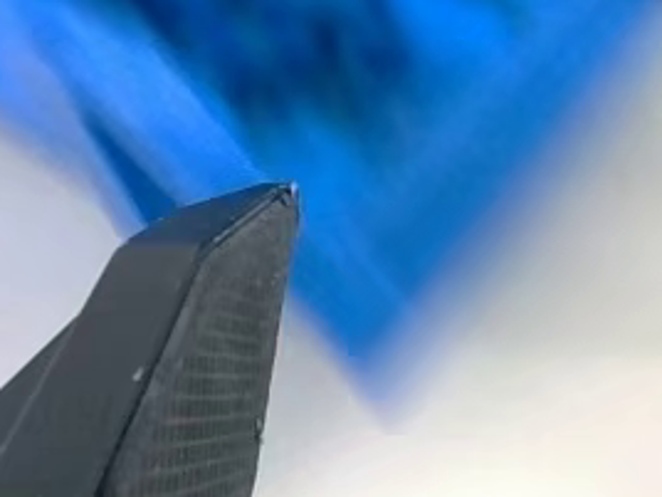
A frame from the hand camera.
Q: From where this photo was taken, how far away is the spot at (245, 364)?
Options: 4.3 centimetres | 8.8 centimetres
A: 8.8 centimetres
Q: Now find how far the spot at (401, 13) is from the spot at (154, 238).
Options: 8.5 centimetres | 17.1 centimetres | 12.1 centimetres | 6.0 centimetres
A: 17.1 centimetres
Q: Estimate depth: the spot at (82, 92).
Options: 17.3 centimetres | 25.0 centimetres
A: 17.3 centimetres
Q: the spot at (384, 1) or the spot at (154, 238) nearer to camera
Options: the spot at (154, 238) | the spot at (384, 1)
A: the spot at (154, 238)
